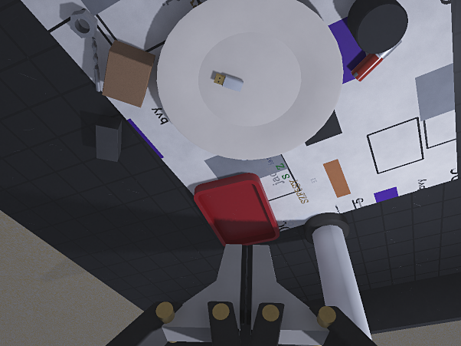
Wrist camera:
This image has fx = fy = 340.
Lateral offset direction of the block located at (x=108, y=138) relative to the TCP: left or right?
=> Left.
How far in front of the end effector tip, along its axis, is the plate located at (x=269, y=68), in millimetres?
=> 354 millimetres.
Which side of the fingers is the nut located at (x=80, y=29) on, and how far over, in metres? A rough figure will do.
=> Left by 0.20 metres.
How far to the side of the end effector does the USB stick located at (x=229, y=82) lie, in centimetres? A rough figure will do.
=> Left by 3 centimetres.
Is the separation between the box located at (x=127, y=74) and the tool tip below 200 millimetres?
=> No.
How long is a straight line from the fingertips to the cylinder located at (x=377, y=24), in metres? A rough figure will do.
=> 0.35 metres.
